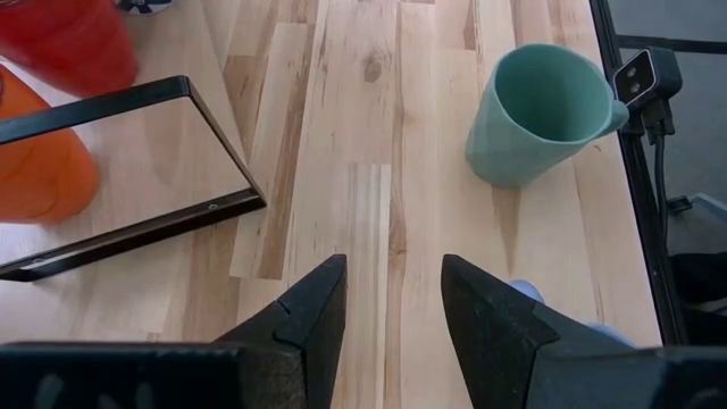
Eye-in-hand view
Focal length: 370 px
Prompt: Looking at this shot, are the fingertips on the left side of the green mug seen at (551, 108)? Reply YES or NO.
Response: YES

Prompt: Should the green mug seen at (551, 108) go down or up in the frame in order to reach the orange mug seen at (49, 170)?
Response: down

Prompt: Which lateral direction should the orange mug seen at (49, 170) be displaced in so that it is horizontally centred in the frame, the camera remaining stationary?
Response: right

